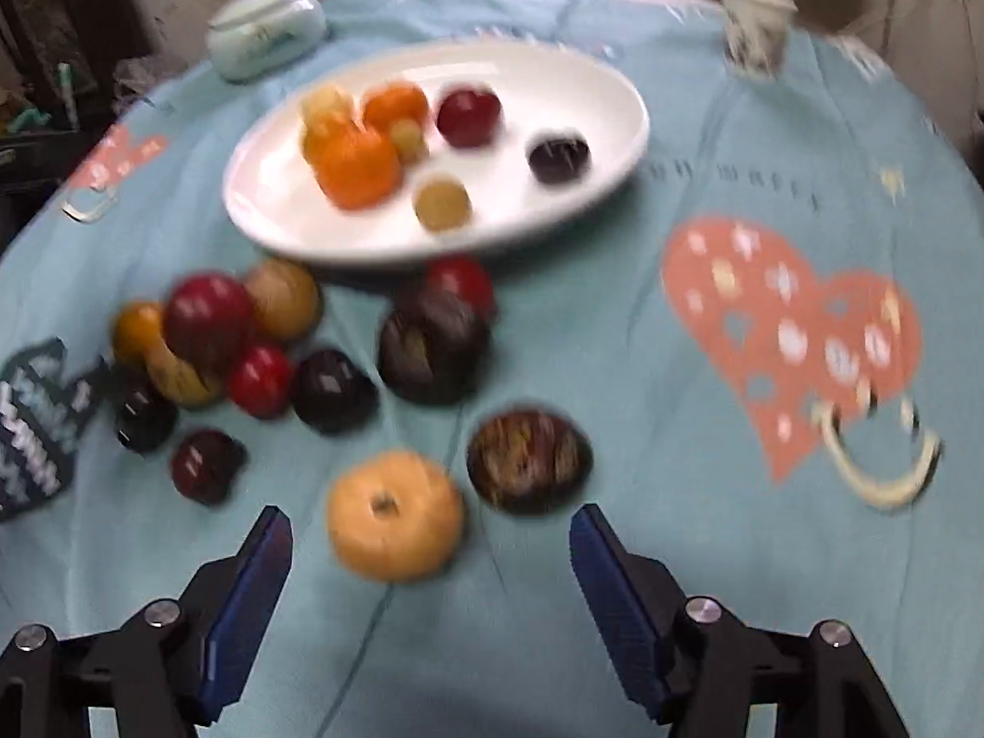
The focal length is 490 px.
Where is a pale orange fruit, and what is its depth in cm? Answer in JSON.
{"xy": [397, 514], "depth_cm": 14.8}
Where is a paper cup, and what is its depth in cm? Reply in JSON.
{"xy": [752, 33], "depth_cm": 26.3}
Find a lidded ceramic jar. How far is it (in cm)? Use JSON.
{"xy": [263, 29], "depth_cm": 37.7}
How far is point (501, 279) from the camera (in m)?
0.221
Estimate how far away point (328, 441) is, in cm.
19.6
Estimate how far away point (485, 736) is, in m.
0.130
